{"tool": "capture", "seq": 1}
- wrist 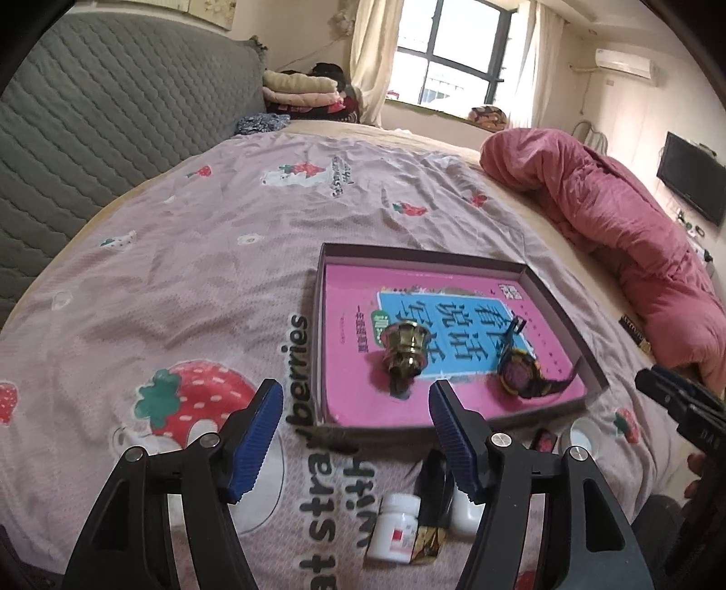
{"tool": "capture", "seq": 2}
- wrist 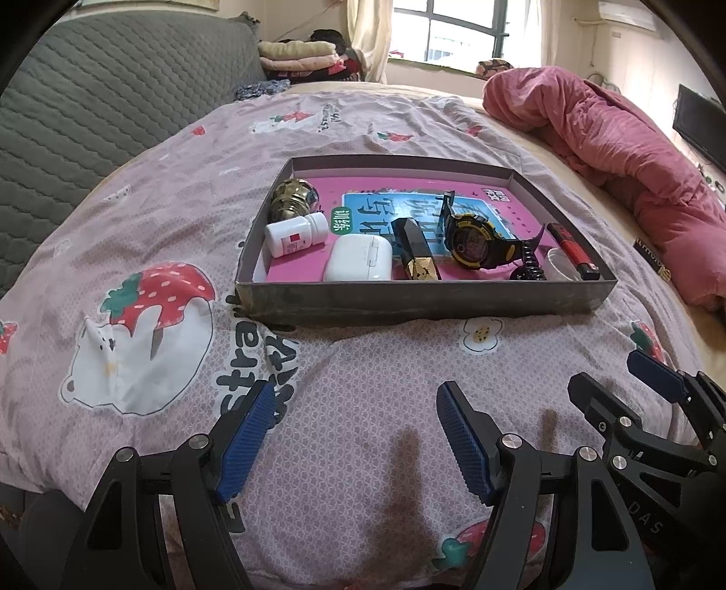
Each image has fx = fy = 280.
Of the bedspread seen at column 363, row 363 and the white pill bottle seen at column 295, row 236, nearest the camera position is the bedspread.
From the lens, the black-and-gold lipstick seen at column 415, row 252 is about 18.6 cm away.
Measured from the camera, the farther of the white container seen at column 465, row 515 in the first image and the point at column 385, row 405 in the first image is the point at column 385, row 405 in the first image.
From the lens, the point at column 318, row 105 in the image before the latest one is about 142.2 cm away.
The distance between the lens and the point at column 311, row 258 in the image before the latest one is 34.7 cm.
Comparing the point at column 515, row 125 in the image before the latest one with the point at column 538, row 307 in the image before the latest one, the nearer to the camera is the point at column 538, row 307 in the image before the latest one.
